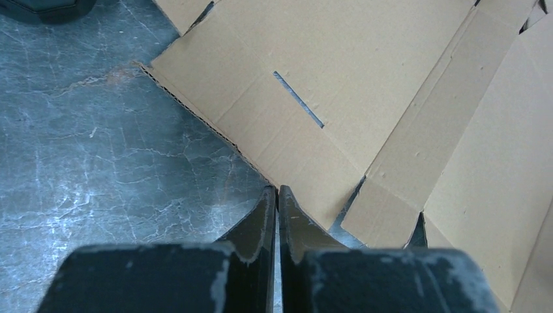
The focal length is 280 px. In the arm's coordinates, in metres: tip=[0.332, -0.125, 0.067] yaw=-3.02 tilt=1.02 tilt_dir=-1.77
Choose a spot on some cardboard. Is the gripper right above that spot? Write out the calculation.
Cardboard: at (419, 76)
Where the gripper would land: (241, 187)
Offset right in the image: about 0.173 m
Offset up in the image: about 0.102 m
Image right, in the arm's axes = (cos(yaw), sin(yaw)) = (cos(-3.02), sin(-3.02)) = (-0.993, -0.121)
Image up, in the arm's axes = (-sin(yaw), cos(yaw)) = (0.121, -0.993)
Move = offset right * image right + offset up * image up = 0.173 * (-0.993, -0.121) + 0.102 * (0.121, -0.993) = (-0.159, -0.122) m
Target = tip + move = (0.332, -0.125) + (-0.159, -0.122) = (0.173, -0.247) m
Distance to move = sqrt((-0.159)^2 + (-0.122)^2) = 0.200 m
Lined up (within 0.02 m)? 0.200 >= 0.02, so no
